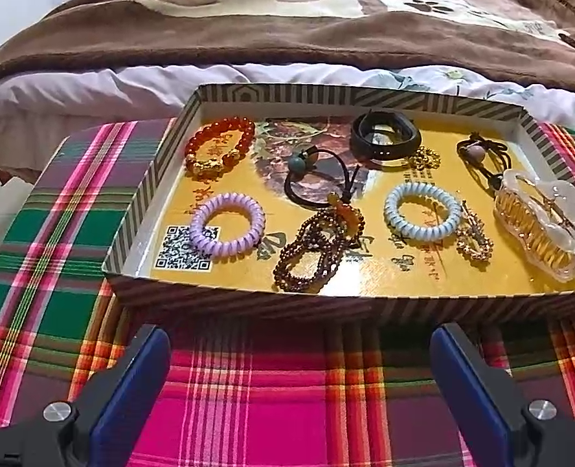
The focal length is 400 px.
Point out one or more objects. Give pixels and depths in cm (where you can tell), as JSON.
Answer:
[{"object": "striped shallow box", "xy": [359, 303], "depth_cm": 19.5}, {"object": "brown bead strand", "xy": [313, 251]}, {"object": "plaid tablecloth", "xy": [294, 447], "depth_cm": 17.2}, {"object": "black band", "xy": [385, 131]}, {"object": "blue coil hair tie", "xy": [422, 210]}, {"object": "orange bead bracelet", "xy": [219, 151]}]

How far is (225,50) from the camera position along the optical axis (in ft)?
1.932

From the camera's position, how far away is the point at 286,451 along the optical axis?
0.559ft

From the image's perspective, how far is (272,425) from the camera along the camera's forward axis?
18.0 cm

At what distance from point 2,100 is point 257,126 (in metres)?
0.507

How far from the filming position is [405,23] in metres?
0.750

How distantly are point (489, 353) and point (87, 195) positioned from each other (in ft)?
1.035

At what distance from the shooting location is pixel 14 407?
17.5 centimetres

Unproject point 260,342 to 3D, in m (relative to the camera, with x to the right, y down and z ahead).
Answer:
(-0.015, 0.060, 0.213)

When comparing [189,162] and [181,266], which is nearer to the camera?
[181,266]

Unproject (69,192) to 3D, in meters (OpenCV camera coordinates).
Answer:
(-0.187, -0.034, 0.304)

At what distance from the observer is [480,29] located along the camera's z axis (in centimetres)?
78.6

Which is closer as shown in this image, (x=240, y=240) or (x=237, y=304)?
(x=237, y=304)

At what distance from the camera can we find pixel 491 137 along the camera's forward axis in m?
0.351

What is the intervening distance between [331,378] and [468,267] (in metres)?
0.118

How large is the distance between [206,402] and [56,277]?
14.1 cm

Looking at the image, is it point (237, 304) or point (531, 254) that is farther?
point (531, 254)

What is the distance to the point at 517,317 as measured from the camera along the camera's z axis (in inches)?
7.95
